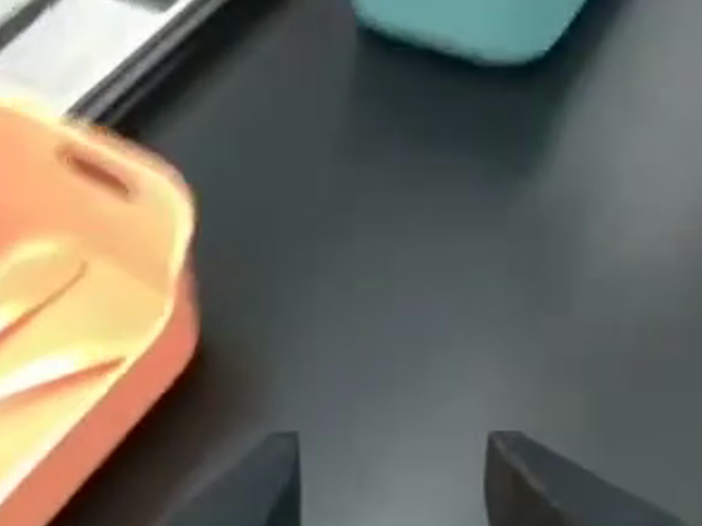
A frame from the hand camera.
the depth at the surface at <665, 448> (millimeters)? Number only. 288
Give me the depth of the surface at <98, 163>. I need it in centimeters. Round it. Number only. 30
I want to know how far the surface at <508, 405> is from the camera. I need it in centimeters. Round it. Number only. 30
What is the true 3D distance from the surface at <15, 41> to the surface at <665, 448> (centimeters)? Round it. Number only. 191
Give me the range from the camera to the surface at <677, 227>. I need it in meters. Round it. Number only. 0.35
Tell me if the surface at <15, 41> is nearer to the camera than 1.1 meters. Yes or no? no
